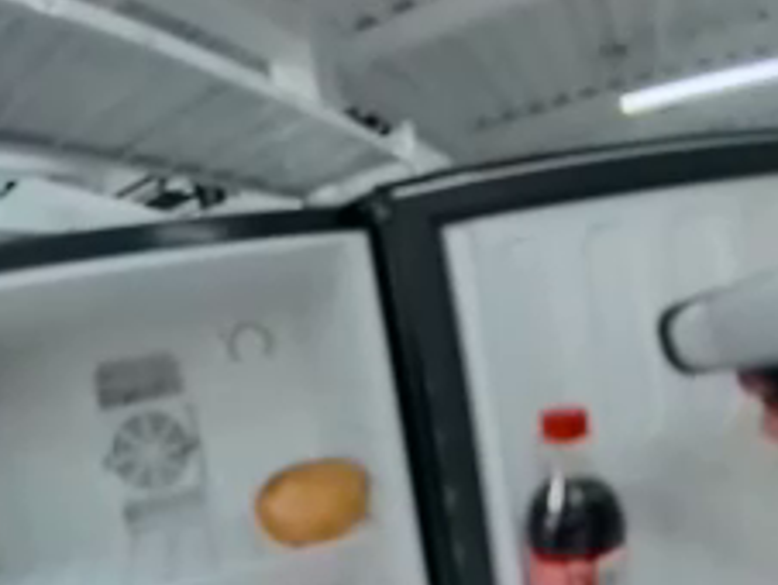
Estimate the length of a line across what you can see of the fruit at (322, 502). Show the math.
Actual size ~ 8.9 cm
Edge pixels: (256, 502), (370, 502)
Apparent size = 370 - 256 = 114 px
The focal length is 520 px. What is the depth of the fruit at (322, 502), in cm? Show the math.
Distance from the camera = focal length * actual size / apparent size = 520 * 8.9 / 114 = 40.6 cm
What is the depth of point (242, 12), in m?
1.91
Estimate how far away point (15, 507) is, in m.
0.44
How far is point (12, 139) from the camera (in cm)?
116.2
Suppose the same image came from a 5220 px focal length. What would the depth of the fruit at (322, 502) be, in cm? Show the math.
Distance from the camera = focal length * actual size / apparent size = 5220 * 8.9 / 114 = 407.5 cm
